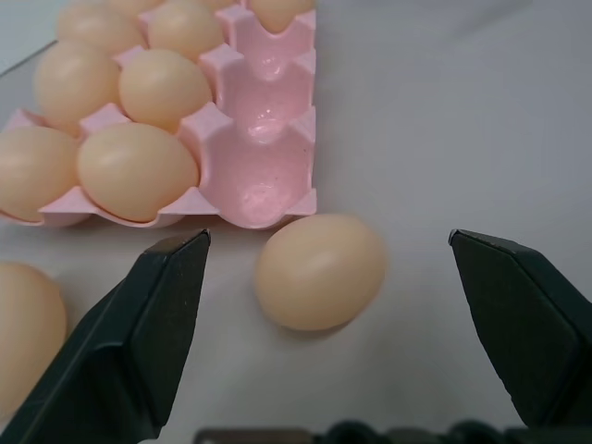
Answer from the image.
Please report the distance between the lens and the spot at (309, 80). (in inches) 6.8 inches
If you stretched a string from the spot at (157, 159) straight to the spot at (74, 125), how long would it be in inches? 2.2 inches
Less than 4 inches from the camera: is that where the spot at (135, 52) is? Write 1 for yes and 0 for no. 0
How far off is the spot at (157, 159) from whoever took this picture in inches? 5.2 inches
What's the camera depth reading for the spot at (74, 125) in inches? 6.2 inches
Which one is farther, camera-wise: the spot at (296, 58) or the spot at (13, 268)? the spot at (296, 58)
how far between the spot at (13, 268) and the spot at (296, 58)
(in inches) 5.8 inches
